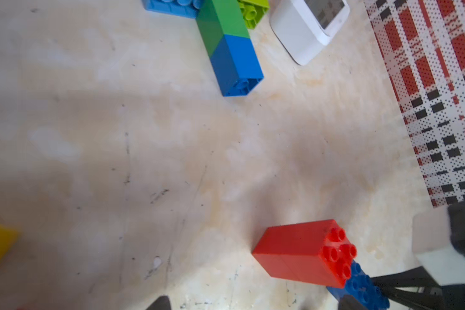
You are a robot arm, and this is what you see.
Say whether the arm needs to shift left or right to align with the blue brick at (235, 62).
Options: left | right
left
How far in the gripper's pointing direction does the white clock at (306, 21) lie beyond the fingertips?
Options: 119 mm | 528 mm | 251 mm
251 mm
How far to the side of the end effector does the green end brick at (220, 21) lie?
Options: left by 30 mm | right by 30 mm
left by 30 mm
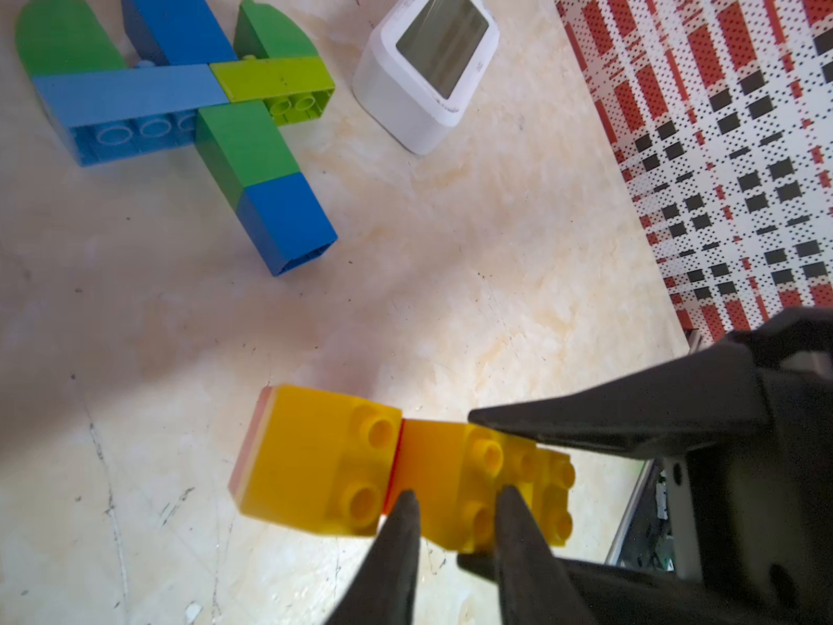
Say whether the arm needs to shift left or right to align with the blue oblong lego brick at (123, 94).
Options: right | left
left
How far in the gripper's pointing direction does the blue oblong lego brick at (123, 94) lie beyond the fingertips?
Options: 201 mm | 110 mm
110 mm
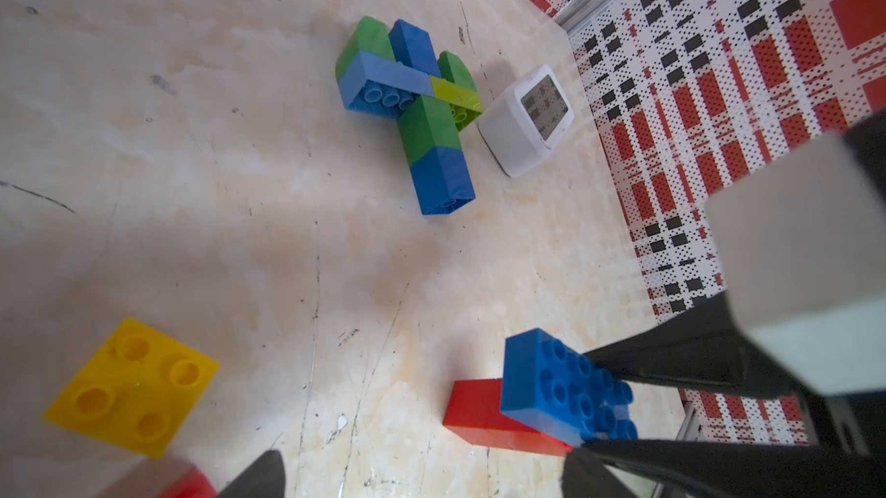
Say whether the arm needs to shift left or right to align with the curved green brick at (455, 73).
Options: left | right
right
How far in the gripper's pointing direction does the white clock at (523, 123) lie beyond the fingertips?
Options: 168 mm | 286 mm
286 mm
